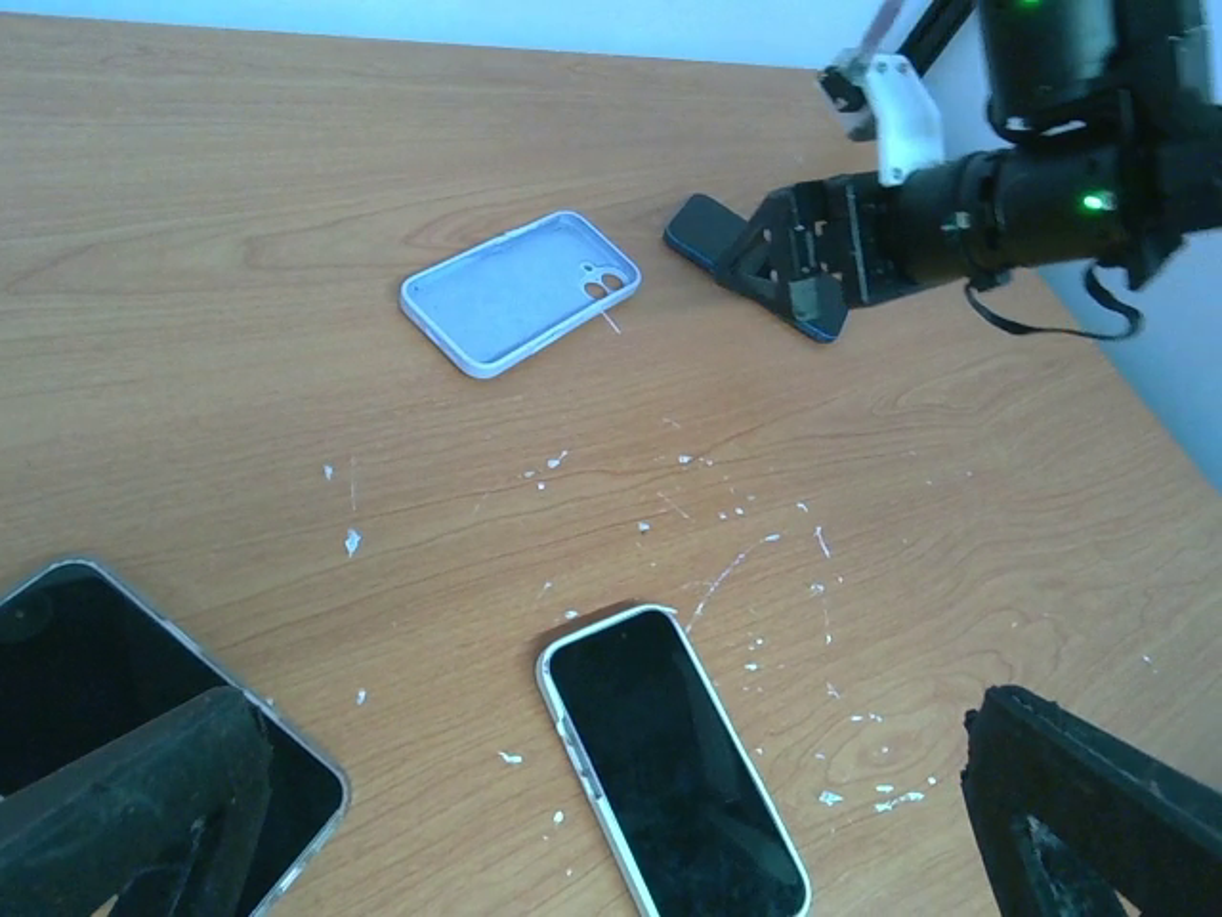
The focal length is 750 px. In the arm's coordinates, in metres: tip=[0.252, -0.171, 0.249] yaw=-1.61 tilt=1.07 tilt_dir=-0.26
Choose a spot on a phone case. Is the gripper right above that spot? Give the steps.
Phone case: at (493, 304)
Spot straight below the gripper: (387, 886)
Error right in the image: about 0.011 m
Error up in the image: about 0.302 m
Image right, in the arm's axes = (cos(yaw), sin(yaw)) = (cos(-1.61), sin(-1.61)) = (-0.039, -0.999)
Image up, in the arm's axes = (-sin(yaw), cos(yaw)) = (0.999, -0.039)
Move = error right * image right + error up * image up = 0.011 * (-0.039, -0.999) + 0.302 * (0.999, -0.039) = (0.301, -0.023) m
Target = tip + move = (0.252, -0.171) + (0.301, -0.023) = (0.553, -0.194) m
Length of the move = sqrt(0.301^2 + (-0.023)^2) = 0.302 m
Lined up (within 0.02 m)? 0.302 >= 0.02, so no
